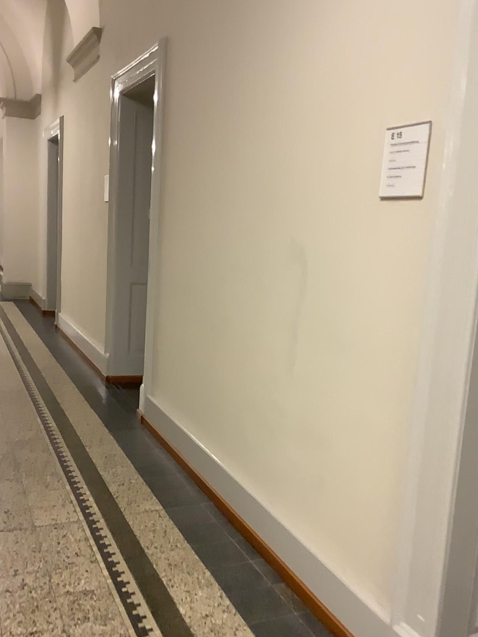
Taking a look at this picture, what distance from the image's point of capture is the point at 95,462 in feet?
12.5

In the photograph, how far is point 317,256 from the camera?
2.52 metres

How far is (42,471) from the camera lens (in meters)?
3.65

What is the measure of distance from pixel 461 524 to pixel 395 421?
0.38 meters

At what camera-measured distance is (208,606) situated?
2.44 meters

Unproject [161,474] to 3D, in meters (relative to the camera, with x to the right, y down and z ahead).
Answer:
(-0.43, 0.88, 3.69)

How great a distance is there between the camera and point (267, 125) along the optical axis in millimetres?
2905

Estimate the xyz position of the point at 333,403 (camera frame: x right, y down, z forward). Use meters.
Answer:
(0.34, 0.31, 2.40)

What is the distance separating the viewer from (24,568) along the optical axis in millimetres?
2633

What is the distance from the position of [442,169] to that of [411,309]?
0.43 metres

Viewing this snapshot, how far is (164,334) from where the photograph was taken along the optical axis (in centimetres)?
426

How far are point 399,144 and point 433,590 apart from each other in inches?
52.6

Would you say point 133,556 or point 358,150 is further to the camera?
point 133,556

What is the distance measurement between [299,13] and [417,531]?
6.57 ft

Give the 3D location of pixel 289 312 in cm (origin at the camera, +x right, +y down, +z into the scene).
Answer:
(21, -2, 272)

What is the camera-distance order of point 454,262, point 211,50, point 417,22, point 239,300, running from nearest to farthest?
point 454,262 < point 417,22 < point 239,300 < point 211,50

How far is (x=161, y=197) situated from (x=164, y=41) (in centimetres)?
102

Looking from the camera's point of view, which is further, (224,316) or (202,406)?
(202,406)

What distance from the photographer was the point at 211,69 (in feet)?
11.7

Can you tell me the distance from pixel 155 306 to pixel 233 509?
165 cm

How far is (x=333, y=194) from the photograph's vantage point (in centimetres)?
242

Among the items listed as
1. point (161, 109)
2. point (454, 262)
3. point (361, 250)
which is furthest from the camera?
point (161, 109)
